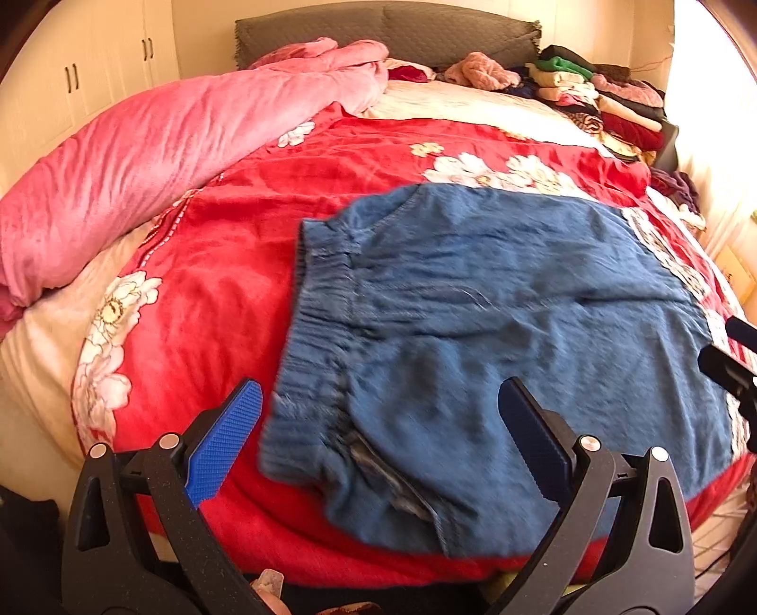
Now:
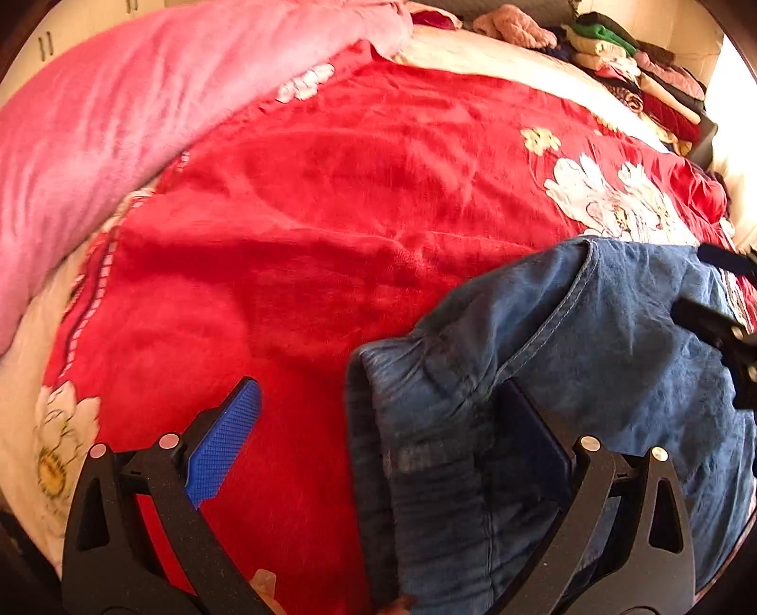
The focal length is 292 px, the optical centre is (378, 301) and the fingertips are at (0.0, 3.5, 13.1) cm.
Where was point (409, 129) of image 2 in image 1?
[343, 152]
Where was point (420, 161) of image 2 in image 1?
[345, 166]
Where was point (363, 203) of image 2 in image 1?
[316, 186]
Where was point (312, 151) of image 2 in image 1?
[294, 166]
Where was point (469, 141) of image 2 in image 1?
[374, 154]
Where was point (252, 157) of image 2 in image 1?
[263, 170]
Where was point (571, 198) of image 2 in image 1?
[440, 175]
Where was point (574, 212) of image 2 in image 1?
[440, 181]
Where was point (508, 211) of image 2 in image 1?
[392, 183]
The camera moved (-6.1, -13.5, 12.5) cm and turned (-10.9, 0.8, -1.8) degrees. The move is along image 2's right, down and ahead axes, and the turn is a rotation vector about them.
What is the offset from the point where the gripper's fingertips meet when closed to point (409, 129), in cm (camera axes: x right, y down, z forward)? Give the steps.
In image 1: (343, 152)
Lens distortion: too large to triangulate
Depth by eye ≈ 16.4 cm
Right of the camera ≈ 2.0 cm
Down from the camera ≈ -11.1 cm
From the fingertips = (right, down, depth) − fingertips = (2.0, -11.1, 16.4) − (0.0, 3.5, 13.1) = (2.0, -14.6, 3.3) cm
If I closed now, would that point be between the fingertips? no
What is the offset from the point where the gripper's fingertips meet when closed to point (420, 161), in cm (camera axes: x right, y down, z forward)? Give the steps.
In image 1: (345, 166)
Lens distortion: too large to triangulate
Depth by eye ≈ 15.6 cm
Right of the camera ≈ 2.5 cm
Down from the camera ≈ -8.2 cm
From the fingertips = (right, down, depth) − fingertips = (2.5, -8.2, 15.6) − (0.0, 3.5, 13.1) = (2.5, -11.7, 2.5) cm
If I closed now, would that point be between the fingertips? no
